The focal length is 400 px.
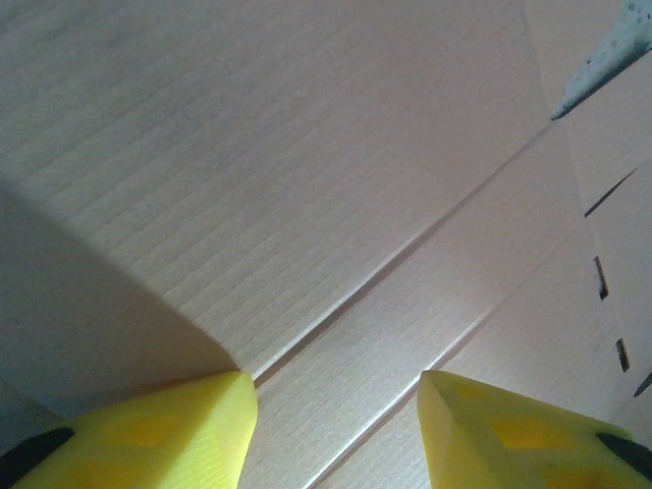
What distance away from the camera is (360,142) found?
0.293ft

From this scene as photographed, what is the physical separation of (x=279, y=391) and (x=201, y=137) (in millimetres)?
61

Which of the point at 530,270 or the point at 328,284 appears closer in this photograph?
the point at 328,284

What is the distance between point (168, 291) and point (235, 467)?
41mm

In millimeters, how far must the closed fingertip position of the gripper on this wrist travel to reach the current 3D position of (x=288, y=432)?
19

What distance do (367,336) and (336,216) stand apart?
0.113ft

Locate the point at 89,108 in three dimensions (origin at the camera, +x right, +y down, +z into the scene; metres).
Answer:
(-0.040, -0.023, 0.066)

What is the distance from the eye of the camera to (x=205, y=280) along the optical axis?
0.080 metres

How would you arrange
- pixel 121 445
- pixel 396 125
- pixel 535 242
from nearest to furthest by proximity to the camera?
pixel 121 445
pixel 396 125
pixel 535 242

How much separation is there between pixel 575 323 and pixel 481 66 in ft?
0.343

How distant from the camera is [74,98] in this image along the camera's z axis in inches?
2.53

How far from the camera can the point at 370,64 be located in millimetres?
85

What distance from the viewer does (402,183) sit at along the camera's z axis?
0.319ft

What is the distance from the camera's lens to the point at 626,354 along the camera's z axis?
0.564 feet

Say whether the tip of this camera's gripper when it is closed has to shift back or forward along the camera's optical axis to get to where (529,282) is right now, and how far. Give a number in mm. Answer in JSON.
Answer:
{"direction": "forward", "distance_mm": 36}

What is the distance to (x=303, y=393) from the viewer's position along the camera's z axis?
99mm

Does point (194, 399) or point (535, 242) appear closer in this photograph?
point (194, 399)

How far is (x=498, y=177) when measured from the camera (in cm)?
11.1

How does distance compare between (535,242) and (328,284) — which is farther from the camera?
(535,242)

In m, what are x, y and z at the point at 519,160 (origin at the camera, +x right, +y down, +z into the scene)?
(0.055, -0.024, 0.113)

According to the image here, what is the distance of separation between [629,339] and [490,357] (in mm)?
87

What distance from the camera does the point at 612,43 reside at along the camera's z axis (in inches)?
4.63

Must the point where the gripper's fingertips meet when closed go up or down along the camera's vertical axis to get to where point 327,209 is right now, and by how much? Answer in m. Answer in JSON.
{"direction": "up", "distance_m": 0.042}

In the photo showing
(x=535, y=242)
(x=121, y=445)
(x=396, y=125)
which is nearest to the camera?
(x=121, y=445)

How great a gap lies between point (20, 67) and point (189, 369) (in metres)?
0.061

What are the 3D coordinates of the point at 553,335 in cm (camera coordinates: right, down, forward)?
(8.3, 3.3, 14.4)

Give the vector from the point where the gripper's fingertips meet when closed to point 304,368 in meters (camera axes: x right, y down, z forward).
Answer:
(-0.007, -0.004, 0.004)
